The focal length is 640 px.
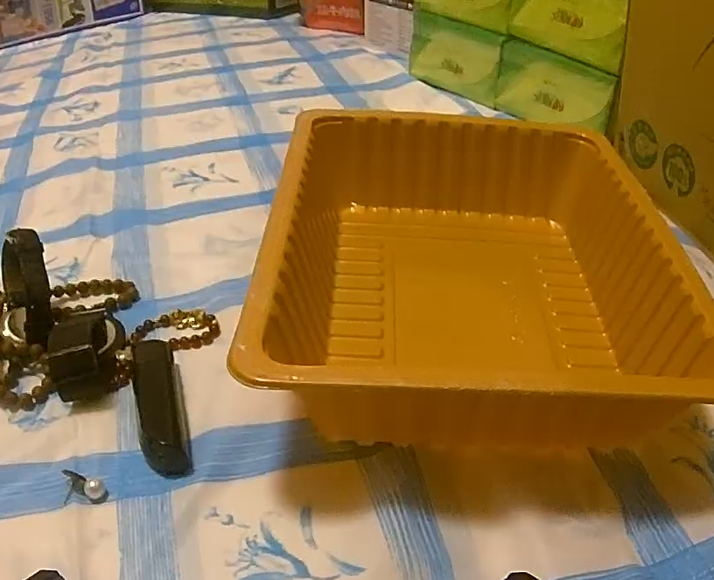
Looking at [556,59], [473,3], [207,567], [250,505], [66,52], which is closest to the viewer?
[207,567]

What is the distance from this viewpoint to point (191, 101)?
65.9 centimetres

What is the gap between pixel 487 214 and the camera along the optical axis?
1.507ft

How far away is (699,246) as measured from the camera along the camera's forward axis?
1.459ft

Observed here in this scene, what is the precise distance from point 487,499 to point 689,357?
11.4 cm

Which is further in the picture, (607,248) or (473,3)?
(473,3)

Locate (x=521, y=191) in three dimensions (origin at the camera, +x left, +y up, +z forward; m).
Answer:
(-0.116, 0.072, 0.452)

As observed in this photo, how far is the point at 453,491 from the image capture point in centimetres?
26.8

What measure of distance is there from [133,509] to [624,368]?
255 millimetres

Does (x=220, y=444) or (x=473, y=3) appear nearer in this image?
(x=220, y=444)

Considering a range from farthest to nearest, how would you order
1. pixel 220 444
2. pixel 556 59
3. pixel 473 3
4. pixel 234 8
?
pixel 234 8 > pixel 473 3 > pixel 556 59 > pixel 220 444

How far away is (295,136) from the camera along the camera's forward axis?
1.338 ft

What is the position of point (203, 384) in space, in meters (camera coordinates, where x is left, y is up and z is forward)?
(0.077, -0.047, 0.320)

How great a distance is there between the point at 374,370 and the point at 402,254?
7.40 inches

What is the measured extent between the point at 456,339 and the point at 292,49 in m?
0.599

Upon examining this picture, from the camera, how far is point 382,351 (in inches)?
13.34

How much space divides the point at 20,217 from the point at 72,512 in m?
0.303

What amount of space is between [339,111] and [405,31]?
38.7 cm

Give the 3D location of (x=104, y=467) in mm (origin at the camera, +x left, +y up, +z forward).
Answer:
(115, -79, 274)

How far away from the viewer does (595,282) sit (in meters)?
0.385

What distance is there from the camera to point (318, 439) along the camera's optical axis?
29.2 cm

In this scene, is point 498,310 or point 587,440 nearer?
point 587,440

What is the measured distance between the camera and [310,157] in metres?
0.397
